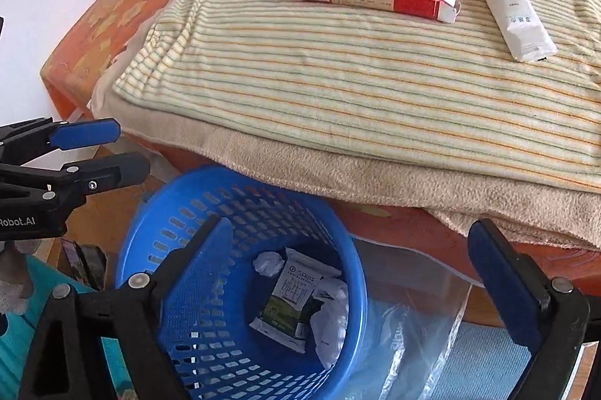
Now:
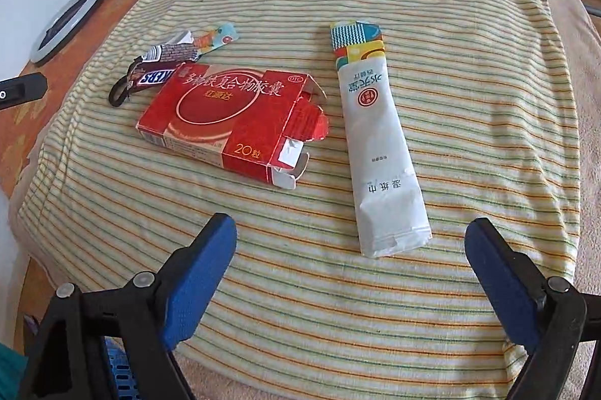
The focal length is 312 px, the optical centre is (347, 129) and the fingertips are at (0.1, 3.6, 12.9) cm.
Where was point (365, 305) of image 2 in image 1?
[521, 95]
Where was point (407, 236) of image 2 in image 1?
[543, 46]
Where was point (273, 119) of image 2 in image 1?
out of view
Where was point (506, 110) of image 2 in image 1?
[582, 3]
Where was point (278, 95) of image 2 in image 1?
out of view
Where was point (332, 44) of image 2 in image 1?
out of view
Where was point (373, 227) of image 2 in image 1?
[519, 40]
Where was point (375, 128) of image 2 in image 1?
out of view
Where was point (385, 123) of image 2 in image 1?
out of view
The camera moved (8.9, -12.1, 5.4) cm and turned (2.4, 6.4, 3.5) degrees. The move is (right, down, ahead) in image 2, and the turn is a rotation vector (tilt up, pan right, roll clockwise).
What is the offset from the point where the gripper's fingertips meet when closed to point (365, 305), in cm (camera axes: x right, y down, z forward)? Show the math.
In image 1: (521, 95)
Lens distortion: too large to triangulate
Depth by eye ≈ 15.5 cm
Right of the camera ≈ 1.0 cm
Down from the camera ≈ 9.8 cm
From the fingertips = (right, down, depth) − fingertips = (1.0, 9.8, 15.5) − (0.1, 3.6, 12.9) = (0.9, 6.2, 2.6) cm
If I closed now, would that point be between the fingertips? no
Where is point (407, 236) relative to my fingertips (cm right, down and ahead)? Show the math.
In image 1: (543, 46)
Lens distortion: too large to triangulate
Depth by eye ≈ 16.1 cm
Right of the camera ≈ 3.3 cm
Down from the camera ≈ 5.8 cm
From the fingertips = (right, down, depth) − fingertips = (3.3, 5.8, 16.1) − (0.1, 3.6, 12.9) = (3.2, 2.2, 3.2) cm
If I closed now, would that point be between the fingertips? no
